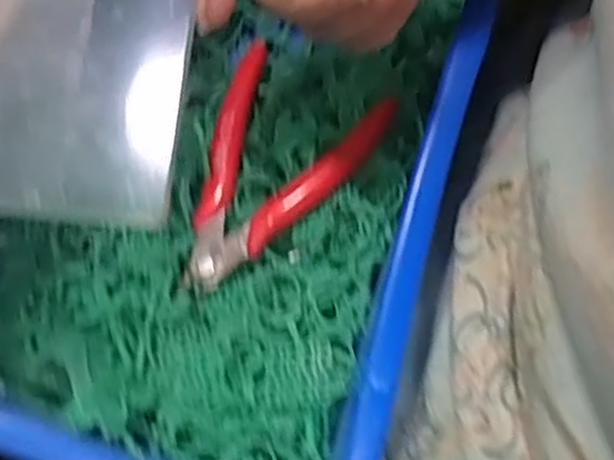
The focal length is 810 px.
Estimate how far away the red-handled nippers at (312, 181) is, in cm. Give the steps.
Endpoints: (184, 286), (396, 100)
Actual size: about 12.1 cm
Size in pixels = sqrt((396 - 184)^2 + (286 - 100)^2) = 282 px
Depth = focal length * actual size / size in pixels = 810 * 12.1 / 282 = 34.8 cm
